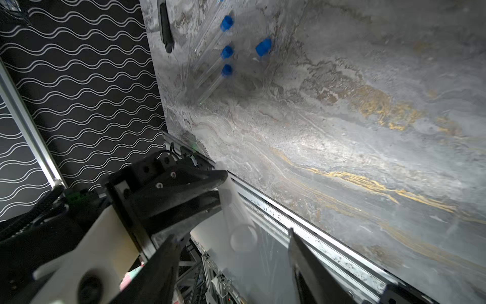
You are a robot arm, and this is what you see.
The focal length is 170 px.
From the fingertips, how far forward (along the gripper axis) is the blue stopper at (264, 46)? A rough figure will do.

22 cm along the approach axis.

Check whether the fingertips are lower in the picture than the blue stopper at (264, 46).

Yes.

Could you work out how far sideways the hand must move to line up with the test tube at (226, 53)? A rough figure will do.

2 cm to the left or so.

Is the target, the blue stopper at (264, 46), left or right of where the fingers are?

I'd say right.

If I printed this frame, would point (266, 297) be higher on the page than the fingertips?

No.

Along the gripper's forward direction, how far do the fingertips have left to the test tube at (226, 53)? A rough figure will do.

Looks like 29 cm.

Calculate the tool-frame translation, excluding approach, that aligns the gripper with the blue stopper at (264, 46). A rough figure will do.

Shift 4 cm to the right and 10 cm up.

